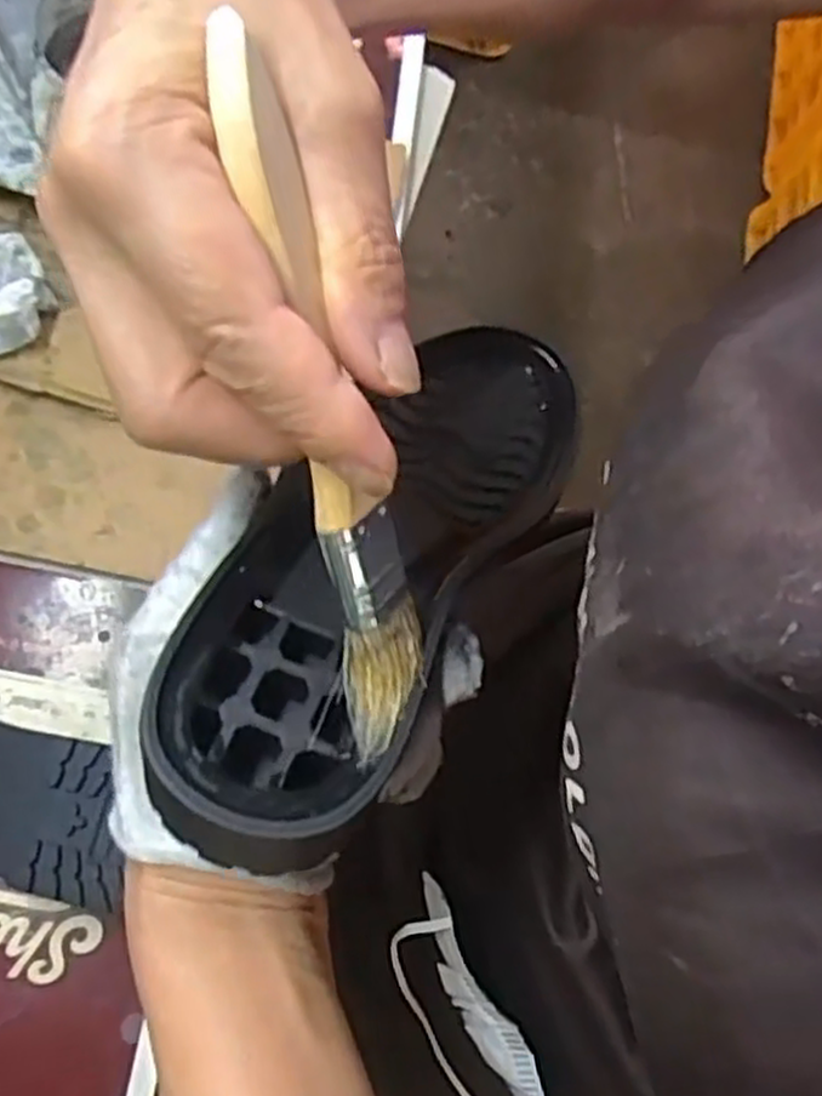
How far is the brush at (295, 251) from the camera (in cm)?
18.5
